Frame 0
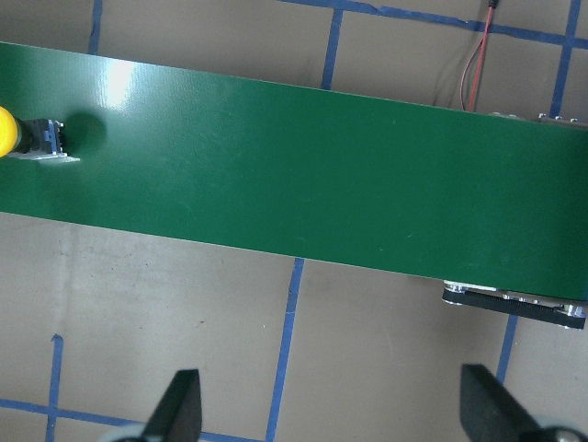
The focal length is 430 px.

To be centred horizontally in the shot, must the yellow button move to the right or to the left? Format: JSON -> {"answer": "right"}
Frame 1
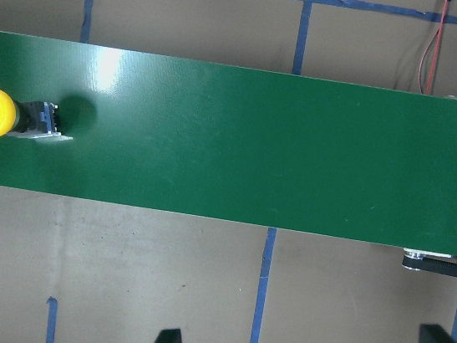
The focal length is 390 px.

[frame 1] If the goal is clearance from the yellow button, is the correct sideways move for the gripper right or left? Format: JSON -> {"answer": "right"}
